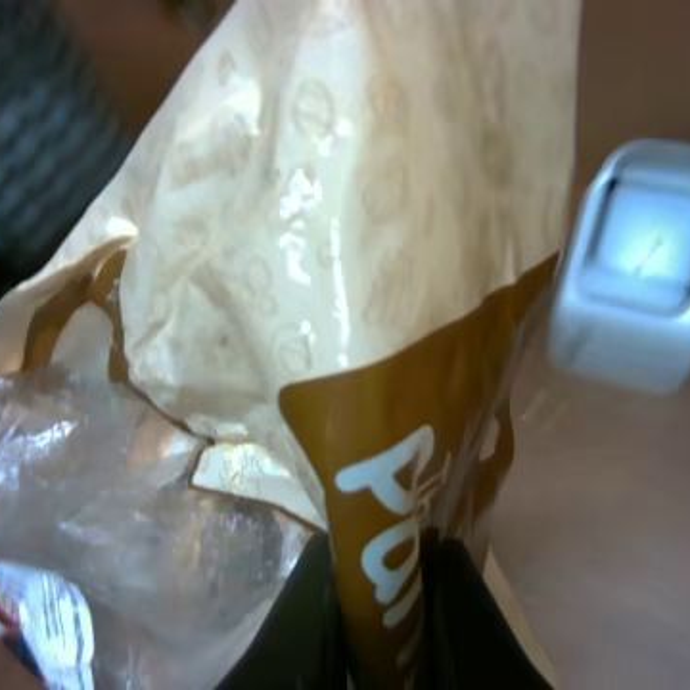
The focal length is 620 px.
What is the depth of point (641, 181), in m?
0.38
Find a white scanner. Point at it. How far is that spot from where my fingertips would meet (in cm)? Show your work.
Where the fingertips would meet: at (395, 570), depth: about 9.5 cm
White scanner: at (646, 267), depth: about 37.3 cm
Ahead = object depth - fingertip depth = 37.3 - 9.5 = 27.8 cm
Right of the fingertips: about 15.1 cm
Down from the fingertips: about -8.0 cm
Distance = sqrt(ahead^2 + right^2 + down^2) = sqrt(27.8^2 + 15.1^2 + (-8.0)^2) = 32.6 cm
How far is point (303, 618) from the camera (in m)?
0.07
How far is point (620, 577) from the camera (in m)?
0.36
